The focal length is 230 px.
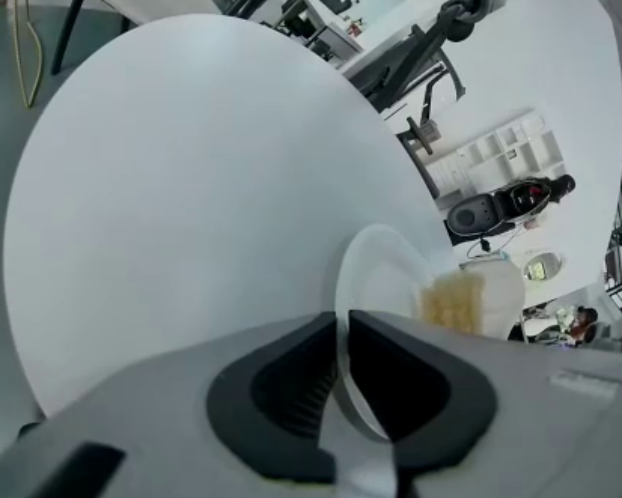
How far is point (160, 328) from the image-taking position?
7.7 cm

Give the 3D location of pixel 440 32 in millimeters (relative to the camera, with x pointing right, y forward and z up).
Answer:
(401, 440, 672)

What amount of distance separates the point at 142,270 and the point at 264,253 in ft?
0.201

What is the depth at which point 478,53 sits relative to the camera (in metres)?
1.628

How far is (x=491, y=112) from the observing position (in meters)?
1.858

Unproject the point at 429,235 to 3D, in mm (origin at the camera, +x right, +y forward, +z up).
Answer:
(200, 352, 18)

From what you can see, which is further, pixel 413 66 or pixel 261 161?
pixel 413 66

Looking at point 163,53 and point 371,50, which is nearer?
point 163,53

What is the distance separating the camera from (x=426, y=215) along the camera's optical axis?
1.209 ft

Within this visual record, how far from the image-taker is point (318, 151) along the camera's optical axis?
0.193 metres

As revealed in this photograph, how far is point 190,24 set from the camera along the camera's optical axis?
0.112 meters

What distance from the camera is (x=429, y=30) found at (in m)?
0.447

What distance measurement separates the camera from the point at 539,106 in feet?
4.904

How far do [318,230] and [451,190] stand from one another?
258.2 cm

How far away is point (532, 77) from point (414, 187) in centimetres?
311.7

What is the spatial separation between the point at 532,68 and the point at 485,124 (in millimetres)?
949

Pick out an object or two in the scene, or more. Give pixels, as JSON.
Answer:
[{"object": "plate", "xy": [380, 276]}]

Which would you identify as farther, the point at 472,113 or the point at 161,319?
the point at 472,113
